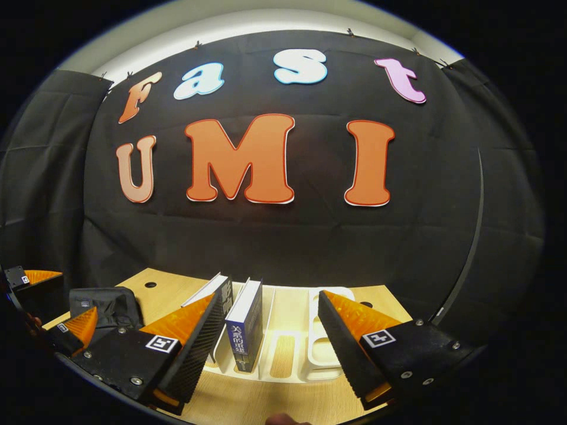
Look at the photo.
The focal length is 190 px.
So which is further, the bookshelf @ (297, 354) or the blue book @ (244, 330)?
bookshelf
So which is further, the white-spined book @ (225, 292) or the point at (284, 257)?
point at (284, 257)
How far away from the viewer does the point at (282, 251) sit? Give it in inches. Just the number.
24.8
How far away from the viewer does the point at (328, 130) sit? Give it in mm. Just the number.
496
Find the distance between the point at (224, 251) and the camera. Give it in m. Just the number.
0.656
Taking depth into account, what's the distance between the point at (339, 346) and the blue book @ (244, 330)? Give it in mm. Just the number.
206
